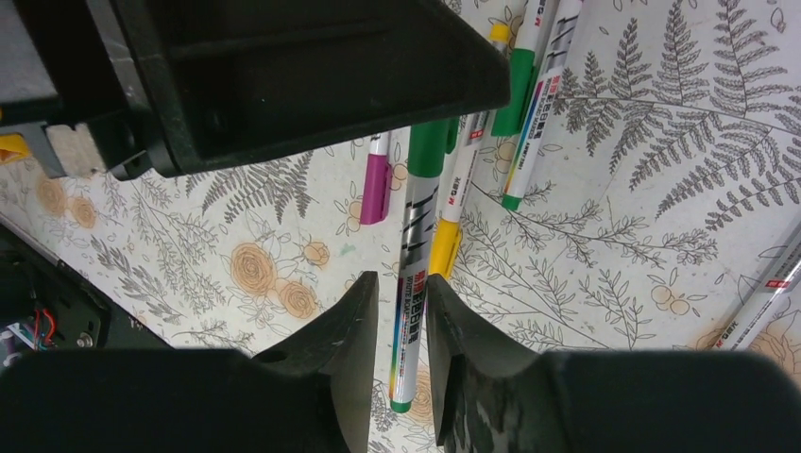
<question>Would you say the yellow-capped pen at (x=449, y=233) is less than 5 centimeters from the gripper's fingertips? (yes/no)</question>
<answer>no</answer>
